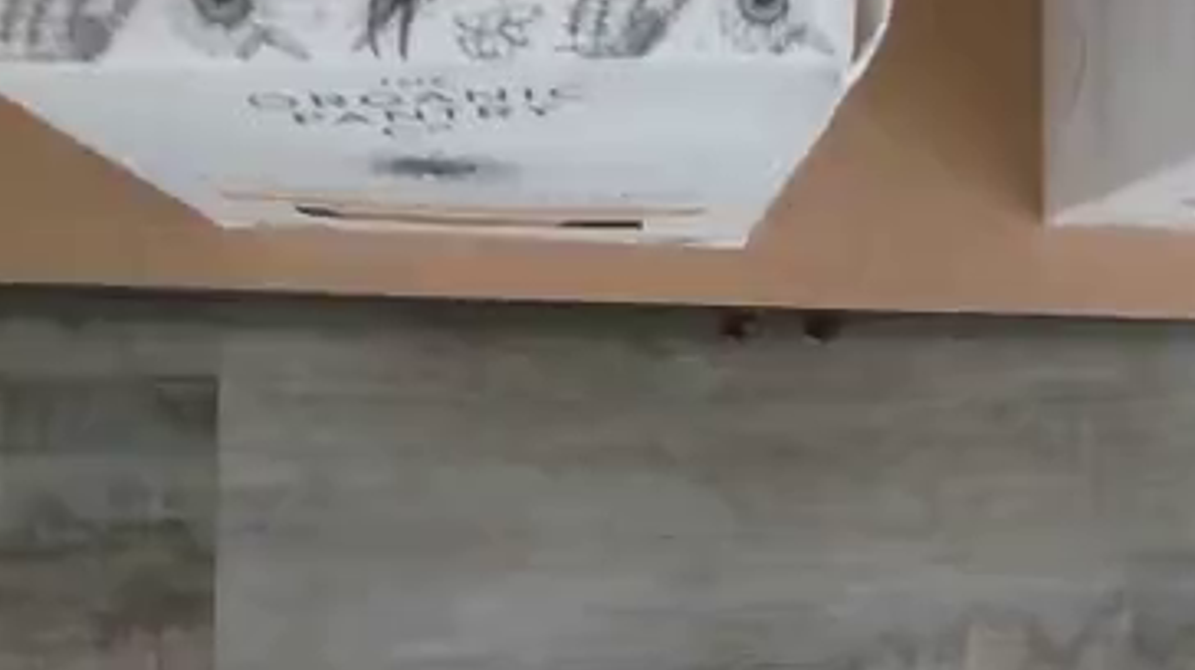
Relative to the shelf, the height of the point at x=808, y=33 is 0.185 m.
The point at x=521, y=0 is 0.186 m above the shelf.
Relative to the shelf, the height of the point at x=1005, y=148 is 0.000 m.
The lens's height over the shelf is 0.446 m.
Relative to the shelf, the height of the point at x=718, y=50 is 0.183 m.
